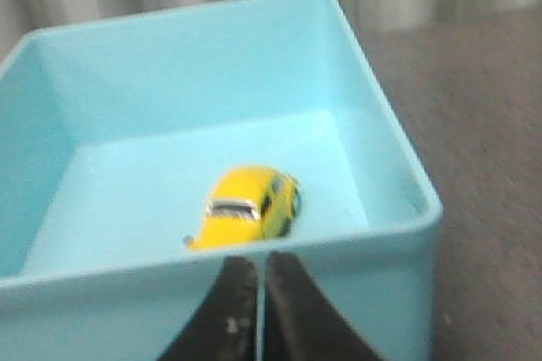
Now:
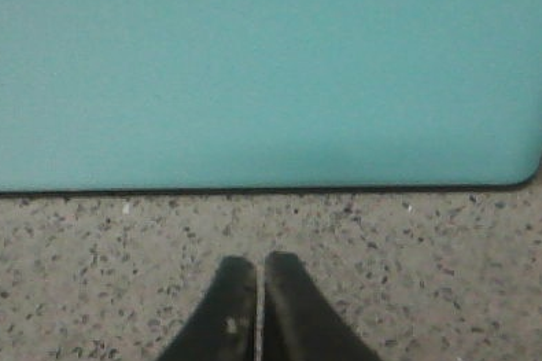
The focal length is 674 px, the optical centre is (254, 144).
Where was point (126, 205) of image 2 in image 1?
out of view
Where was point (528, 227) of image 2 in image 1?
out of view
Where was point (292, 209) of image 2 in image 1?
out of view
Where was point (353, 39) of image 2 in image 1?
hidden
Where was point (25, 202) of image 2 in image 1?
out of view
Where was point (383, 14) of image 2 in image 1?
hidden
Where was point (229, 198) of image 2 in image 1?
out of view
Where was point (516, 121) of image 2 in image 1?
out of view
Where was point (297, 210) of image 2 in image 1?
out of view
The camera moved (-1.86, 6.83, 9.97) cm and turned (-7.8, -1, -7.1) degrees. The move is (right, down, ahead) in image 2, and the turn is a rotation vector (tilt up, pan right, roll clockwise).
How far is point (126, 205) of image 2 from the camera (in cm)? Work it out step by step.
Same point in image 1: out of view, so can't triangulate
Estimated depth: about 21.9 cm
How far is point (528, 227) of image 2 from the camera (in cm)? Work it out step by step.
Same point in image 1: out of view, so can't triangulate
Estimated depth: about 20.4 cm
